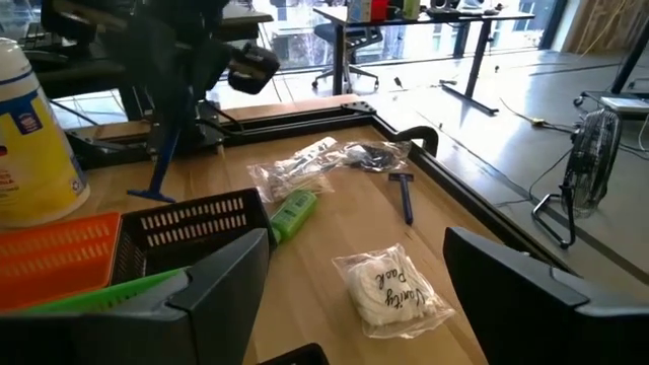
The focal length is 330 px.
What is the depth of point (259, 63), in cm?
32.3
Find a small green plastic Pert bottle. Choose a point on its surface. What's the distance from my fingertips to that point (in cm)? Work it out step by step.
Where the fingertips would meet: at (363, 238), depth ≈ 10.9 cm
Small green plastic Pert bottle: at (296, 209), depth ≈ 42.6 cm
Ahead = object depth - fingertip depth = 42.6 - 10.9 = 31.7 cm
Right of the fingertips ≈ -5.6 cm
Down from the fingertips ≈ 1.6 cm
Distance = √(ahead² + right² + down²) = √(31.7² + (-5.6)² + 1.6²) = 32.2 cm
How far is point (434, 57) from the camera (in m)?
3.974
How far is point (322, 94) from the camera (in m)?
3.150
